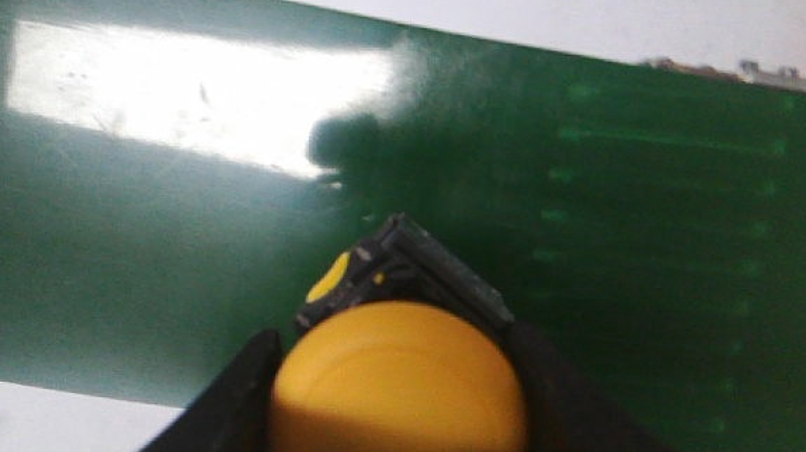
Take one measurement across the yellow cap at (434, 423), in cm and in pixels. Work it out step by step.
Actual size ≈ 3.5 cm
Edge pixels: (270, 423), (525, 423)
Apparent size = 525 - 270 = 255 px
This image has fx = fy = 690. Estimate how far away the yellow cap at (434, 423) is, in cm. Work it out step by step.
Depth = focal length · actual size / apparent size = 690 · 3.5 / 255 = 9.5 cm
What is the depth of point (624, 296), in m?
0.248
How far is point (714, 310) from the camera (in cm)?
25.0
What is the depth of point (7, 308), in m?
0.240
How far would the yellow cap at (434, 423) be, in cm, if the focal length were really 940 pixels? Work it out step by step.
Depth = focal length · actual size / apparent size = 940 · 3.5 / 255 = 12.9 cm
